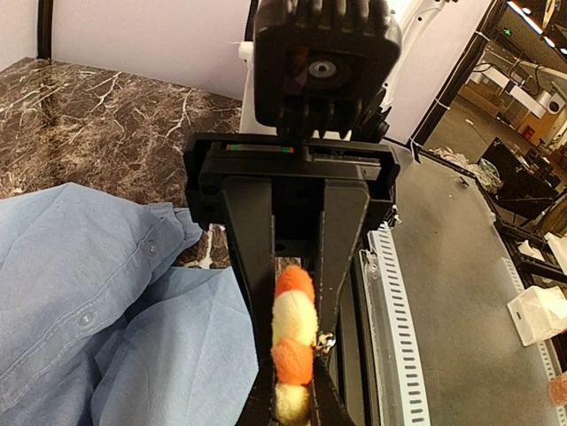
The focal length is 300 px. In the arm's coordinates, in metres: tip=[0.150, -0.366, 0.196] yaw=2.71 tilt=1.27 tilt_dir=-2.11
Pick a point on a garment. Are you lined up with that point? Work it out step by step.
Garment: at (80, 317)
Spot straight below the gripper: (286, 372)
Offset right in the picture ≈ -0.103 m
Offset up in the picture ≈ 0.035 m
Picture right, in the arm's axes = (cos(yaw), sin(yaw)) = (cos(2.71), sin(2.71)) = (-0.908, 0.418)
Picture up, in the arm's axes = (-sin(yaw), cos(yaw)) = (-0.418, -0.908)
Move = offset right · picture right + offset up · picture up = -0.103 · (-0.908, 0.418) + 0.035 · (-0.418, -0.908) = (0.079, -0.075) m
New position = tip + move = (0.150, -0.366) + (0.079, -0.075) = (0.229, -0.441) m
Length of the move = √(0.079² + (-0.075)²) = 0.109 m
Lined up (within 0.02 m)? 0.109 ≥ 0.02, so no
